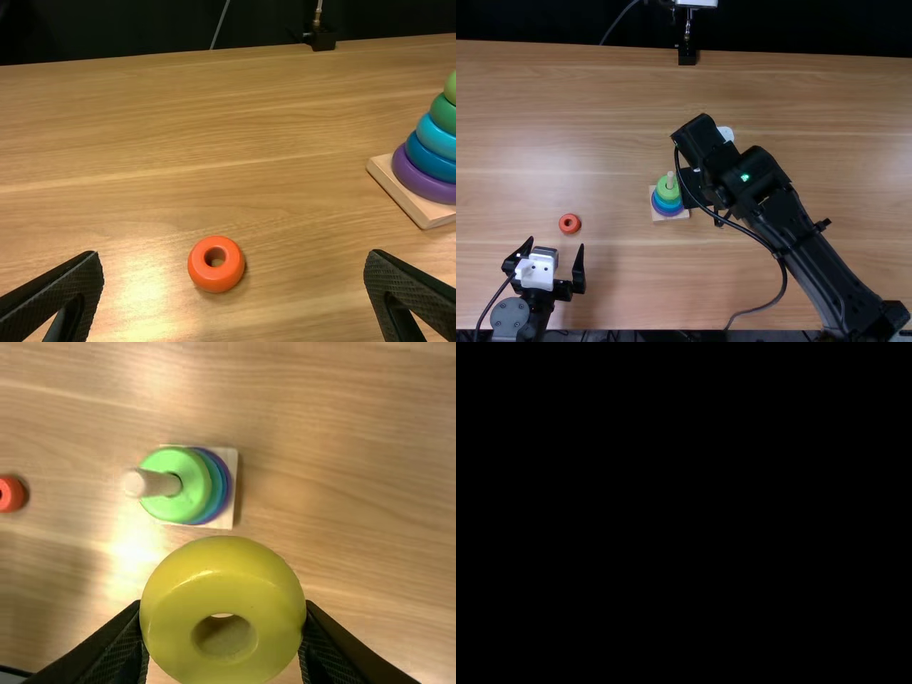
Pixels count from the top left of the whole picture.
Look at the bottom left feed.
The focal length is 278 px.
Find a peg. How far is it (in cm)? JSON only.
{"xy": [160, 484], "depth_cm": 14.5}
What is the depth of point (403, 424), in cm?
28.8
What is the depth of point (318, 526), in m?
0.30
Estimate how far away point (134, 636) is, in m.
0.08
